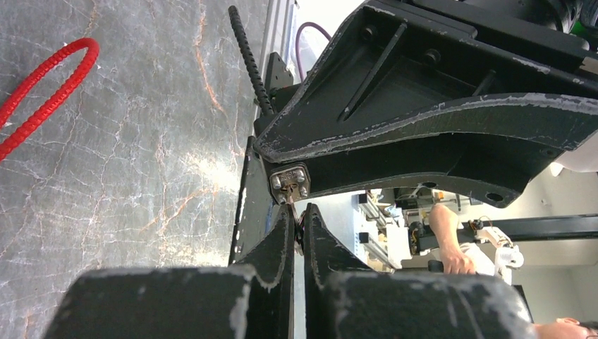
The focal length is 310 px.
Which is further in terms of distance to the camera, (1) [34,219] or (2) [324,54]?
(1) [34,219]

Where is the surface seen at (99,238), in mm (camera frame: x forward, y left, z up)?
(220, 149, -49)

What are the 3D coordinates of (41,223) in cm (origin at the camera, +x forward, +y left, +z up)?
(19.0, 16.5, -3.3)

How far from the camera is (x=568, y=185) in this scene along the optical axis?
4.032 metres

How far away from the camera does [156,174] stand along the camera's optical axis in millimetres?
272

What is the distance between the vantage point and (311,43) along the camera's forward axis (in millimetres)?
689

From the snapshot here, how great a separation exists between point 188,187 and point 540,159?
0.279 metres

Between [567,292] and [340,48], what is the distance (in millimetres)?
4815

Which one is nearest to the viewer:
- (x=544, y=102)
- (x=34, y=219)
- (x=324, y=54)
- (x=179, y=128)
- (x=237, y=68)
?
(x=544, y=102)

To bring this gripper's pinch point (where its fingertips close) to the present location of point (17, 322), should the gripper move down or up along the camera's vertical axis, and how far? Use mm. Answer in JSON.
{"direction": "down", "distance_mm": 68}

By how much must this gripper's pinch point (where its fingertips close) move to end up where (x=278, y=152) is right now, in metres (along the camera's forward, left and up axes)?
(-0.027, 0.008, 0.026)

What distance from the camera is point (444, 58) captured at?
0.123 m

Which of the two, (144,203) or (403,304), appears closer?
(403,304)

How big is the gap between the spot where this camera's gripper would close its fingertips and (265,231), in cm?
28.0

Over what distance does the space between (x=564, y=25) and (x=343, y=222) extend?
0.603 metres

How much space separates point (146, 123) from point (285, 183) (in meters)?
0.196

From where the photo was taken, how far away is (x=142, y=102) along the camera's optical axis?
10.58 inches

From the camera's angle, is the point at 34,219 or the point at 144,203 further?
the point at 144,203

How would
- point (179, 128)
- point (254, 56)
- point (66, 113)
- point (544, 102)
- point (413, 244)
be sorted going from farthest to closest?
point (413, 244) → point (254, 56) → point (179, 128) → point (66, 113) → point (544, 102)

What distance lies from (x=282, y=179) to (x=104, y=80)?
0.653 feet

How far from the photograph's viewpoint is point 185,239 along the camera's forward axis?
291 mm

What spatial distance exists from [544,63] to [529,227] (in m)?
4.479

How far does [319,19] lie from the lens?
2.306ft

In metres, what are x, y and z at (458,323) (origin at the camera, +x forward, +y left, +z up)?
(0.030, -0.015, -0.015)

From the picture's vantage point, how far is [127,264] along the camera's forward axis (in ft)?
0.773

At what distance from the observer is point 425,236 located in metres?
1.051

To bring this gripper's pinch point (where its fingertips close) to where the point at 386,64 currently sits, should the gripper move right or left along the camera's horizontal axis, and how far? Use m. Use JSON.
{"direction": "right", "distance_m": 0.036}
